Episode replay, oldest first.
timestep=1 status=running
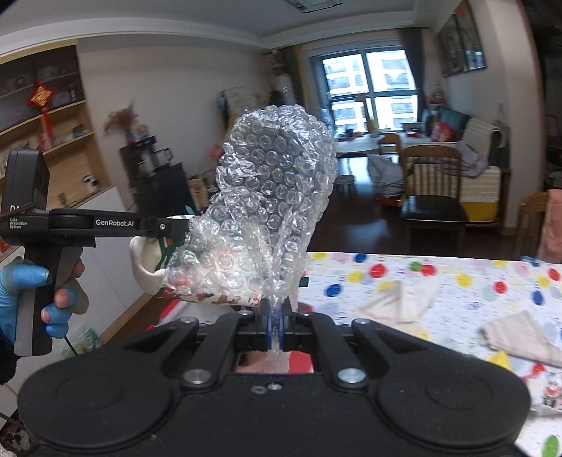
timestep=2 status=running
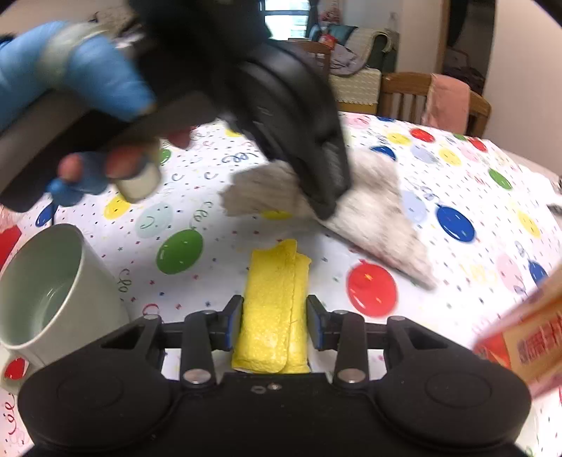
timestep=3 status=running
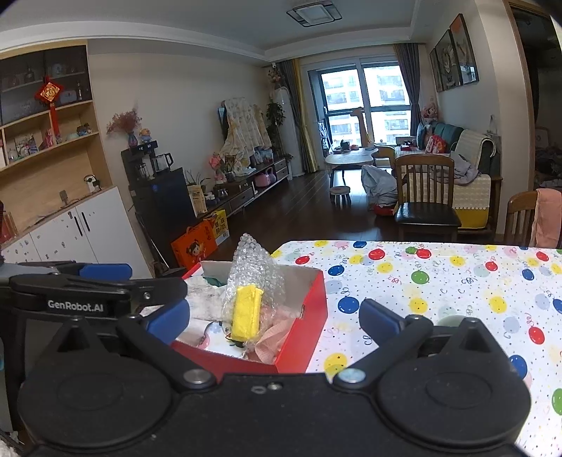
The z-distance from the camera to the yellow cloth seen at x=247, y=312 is 38 cm.
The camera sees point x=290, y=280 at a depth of 47 cm.
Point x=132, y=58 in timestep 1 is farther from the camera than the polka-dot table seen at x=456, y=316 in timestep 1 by 151 cm.
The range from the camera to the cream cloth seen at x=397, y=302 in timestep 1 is 47 cm.
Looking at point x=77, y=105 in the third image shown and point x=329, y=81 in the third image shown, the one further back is point x=329, y=81 in the third image shown.
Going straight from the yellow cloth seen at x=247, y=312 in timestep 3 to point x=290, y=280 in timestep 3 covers 12 cm.
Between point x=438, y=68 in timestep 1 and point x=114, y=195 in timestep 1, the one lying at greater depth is point x=438, y=68 in timestep 1.
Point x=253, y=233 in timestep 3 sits 282 cm from the camera.
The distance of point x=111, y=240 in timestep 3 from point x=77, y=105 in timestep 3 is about 109 cm.
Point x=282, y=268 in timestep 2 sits 16 cm from the camera.
